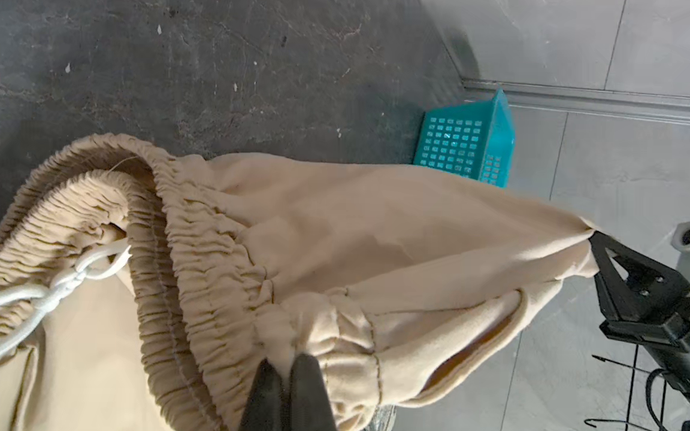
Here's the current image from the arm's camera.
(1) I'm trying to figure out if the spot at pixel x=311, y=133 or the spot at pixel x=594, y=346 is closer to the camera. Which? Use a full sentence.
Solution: Looking at the spot at pixel x=311, y=133 and the spot at pixel x=594, y=346, the camera sits closer to the spot at pixel x=311, y=133.
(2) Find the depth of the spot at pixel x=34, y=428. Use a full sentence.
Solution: The spot at pixel x=34, y=428 has a depth from the camera of 17.8 cm.
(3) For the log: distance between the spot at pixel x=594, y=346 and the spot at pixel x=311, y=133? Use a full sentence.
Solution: The spot at pixel x=311, y=133 lies at a distance from the spot at pixel x=594, y=346 of about 65.7 cm.
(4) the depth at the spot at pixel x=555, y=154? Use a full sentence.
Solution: The camera sees the spot at pixel x=555, y=154 at a depth of 82.3 cm.
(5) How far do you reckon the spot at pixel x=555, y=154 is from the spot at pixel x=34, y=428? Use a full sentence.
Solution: From the spot at pixel x=555, y=154 to the spot at pixel x=34, y=428 it is 86.3 cm.
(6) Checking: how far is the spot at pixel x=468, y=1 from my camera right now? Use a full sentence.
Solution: The spot at pixel x=468, y=1 sits 56.4 cm from the camera.
